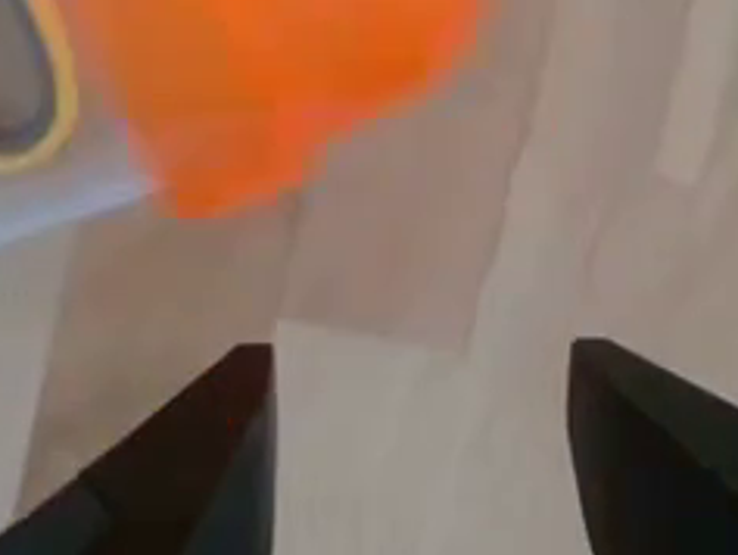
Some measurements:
Input: How far does the spot at pixel (x=387, y=528) lie from the point of view of this shot (cm)?
Output: 24.3 cm
Input: How far is the spot at pixel (x=689, y=335) from me, looking through this camera (cm)?
Output: 25.2 cm
Input: Find the distance between the spot at pixel (x=17, y=372) and the spot at pixel (x=530, y=553). Measure in cm.
Output: 12.9 cm
Input: Ranking the spot at pixel (x=185, y=528) and the spot at pixel (x=381, y=497) by distance from the camera, which comes out farther?
Output: the spot at pixel (x=381, y=497)
